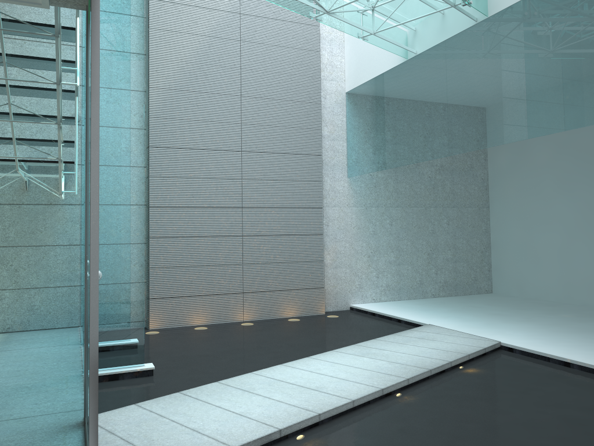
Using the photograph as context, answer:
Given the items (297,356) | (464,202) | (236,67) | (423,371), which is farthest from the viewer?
(464,202)

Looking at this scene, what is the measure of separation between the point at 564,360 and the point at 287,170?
3382mm

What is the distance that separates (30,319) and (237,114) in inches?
115

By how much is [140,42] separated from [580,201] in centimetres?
513

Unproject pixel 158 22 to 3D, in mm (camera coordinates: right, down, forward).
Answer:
(-1458, -1910, 5395)

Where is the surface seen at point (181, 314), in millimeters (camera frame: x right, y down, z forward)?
(-1195, 1134, 5338)

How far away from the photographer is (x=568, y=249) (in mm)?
6143

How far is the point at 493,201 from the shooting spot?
7244mm

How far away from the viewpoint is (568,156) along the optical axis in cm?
615

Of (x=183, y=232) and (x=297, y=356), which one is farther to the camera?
(x=183, y=232)

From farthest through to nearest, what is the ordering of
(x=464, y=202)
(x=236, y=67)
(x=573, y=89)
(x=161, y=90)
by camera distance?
(x=464, y=202)
(x=236, y=67)
(x=161, y=90)
(x=573, y=89)

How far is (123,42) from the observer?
359cm

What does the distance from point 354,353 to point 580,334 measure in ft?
6.75

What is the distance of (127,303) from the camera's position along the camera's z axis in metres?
3.51

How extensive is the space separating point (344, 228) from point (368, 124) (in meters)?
1.31

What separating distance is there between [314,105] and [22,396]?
428 cm

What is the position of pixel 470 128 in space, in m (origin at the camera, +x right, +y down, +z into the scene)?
(1.50, -0.66, 4.44)

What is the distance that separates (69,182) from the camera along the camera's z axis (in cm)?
513

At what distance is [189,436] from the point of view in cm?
228

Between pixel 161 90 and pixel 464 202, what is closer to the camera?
pixel 161 90

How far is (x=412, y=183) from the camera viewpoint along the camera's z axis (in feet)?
22.3

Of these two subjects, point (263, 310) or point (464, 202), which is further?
point (464, 202)

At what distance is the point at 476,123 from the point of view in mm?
4373
